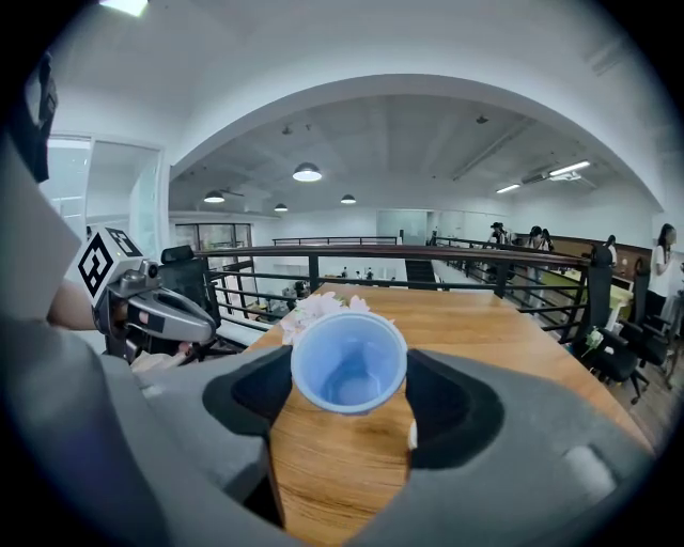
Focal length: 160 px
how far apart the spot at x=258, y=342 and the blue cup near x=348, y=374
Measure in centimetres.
I get 44.0 cm.
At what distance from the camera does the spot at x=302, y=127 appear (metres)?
Around 2.551 m.
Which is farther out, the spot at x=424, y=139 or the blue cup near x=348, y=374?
It would be the spot at x=424, y=139.
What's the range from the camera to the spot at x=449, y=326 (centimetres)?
About 49.4 cm.
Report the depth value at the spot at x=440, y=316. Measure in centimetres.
I'd say 56.1 cm.
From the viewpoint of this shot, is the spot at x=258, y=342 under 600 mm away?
yes
